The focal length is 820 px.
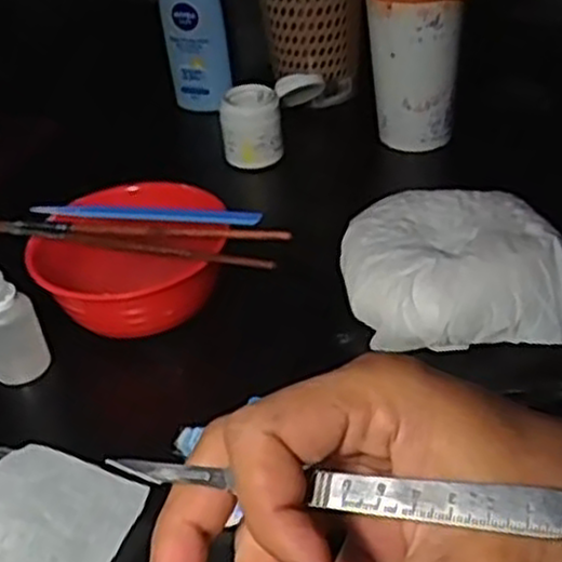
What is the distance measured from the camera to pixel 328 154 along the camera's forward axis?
2.059 ft

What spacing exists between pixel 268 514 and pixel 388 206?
0.964 feet

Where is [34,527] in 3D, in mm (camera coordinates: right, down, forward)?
(-103, 103, 352)

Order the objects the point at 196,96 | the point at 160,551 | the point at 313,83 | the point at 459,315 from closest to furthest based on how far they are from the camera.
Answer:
the point at 160,551, the point at 459,315, the point at 313,83, the point at 196,96

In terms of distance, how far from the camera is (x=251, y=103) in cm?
58.0

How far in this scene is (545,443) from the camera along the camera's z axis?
0.232m

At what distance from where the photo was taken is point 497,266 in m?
0.421

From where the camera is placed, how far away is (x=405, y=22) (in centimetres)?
53.8

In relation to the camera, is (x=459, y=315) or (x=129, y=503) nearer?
(x=129, y=503)

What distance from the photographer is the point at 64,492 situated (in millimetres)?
365

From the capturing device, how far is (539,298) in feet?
1.390

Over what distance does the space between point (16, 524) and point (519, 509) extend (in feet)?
0.735

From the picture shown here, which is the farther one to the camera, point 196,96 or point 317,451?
point 196,96

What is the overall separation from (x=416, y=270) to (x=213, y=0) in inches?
12.87

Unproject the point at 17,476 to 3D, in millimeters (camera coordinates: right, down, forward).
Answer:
(-114, 85, 365)

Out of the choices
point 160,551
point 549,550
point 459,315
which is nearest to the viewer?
point 549,550

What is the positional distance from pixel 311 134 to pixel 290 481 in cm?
43.9

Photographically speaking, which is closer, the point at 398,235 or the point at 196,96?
the point at 398,235

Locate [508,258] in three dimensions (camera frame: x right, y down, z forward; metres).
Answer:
(0.120, -0.012, 0.424)

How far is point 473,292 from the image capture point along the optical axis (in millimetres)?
417

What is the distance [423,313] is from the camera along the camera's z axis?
0.416 metres

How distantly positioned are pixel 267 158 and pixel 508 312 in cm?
24.8

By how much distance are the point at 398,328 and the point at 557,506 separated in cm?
21.9
